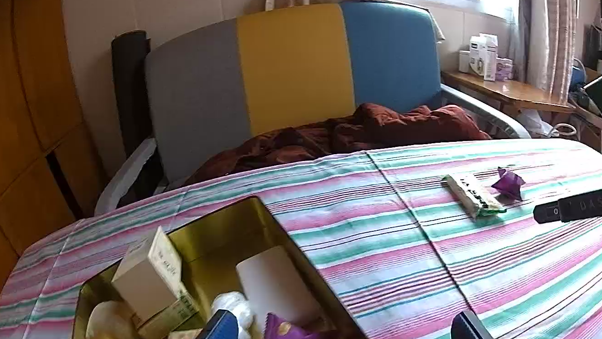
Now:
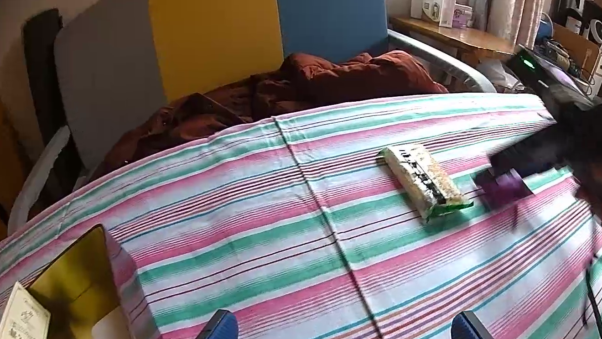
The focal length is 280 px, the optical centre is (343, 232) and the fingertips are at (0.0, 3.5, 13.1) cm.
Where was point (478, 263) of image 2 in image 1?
[510, 245]
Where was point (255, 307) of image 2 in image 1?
[370, 257]
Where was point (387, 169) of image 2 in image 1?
[449, 189]
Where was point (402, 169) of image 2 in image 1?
[459, 188]
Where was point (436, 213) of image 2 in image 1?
[481, 214]
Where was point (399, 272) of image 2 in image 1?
[459, 245]
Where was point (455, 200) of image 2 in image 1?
[494, 207]
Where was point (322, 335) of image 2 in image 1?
[415, 272]
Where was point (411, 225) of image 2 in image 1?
[466, 221]
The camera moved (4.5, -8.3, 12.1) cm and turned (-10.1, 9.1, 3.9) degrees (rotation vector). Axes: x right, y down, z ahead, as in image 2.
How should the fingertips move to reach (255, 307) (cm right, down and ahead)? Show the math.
In image 1: (370, 257)
Lens distortion: small
Without the rotation = (370, 257) rotated by (10.1, -9.1, -3.9) degrees = (325, 207)
Shift in y = 207 - 307 = -100 px
Pixels from centre = 207 - 232 = -25 px
Depth = (focal length × move down - pixels from centre × move ahead) / shift = (280 × (-8.3) - (-25) × 12.1) / (-100) = (-2324 - (-302.5)) / (-100) = -2021.5 / (-100) = 20.2 cm
Right of the camera ≈ -6.7 cm
Down from the camera ≈ 5.8 cm
From the fingertips = (right, down, depth) - fingertips = (-6.7, 5.8, 20.2) - (0.0, 3.5, 13.1) = (-6.7, 2.3, 7.1) cm
Would the fingertips close on that exact spot? no
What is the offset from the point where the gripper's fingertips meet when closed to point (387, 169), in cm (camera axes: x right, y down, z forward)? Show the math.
In image 1: (449, 189)
Lens distortion: too large to triangulate
Depth by eye ≈ 29.6 cm
Right of the camera ≈ 4.8 cm
Down from the camera ≈ -6.8 cm
From the fingertips = (right, down, depth) - fingertips = (4.8, -6.8, 29.6) - (0.0, 3.5, 13.1) = (4.8, -10.3, 16.5) cm
Would the fingertips close on that exact spot? no
